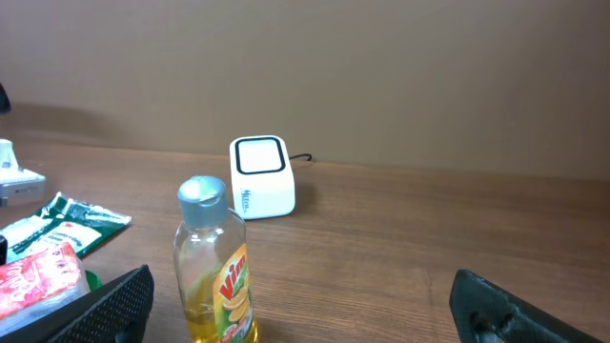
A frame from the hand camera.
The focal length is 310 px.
- tool tip to the bottle, distance please
(1) 9.9 in
(2) 19.1 in
(3) 5.1 in
- (3)
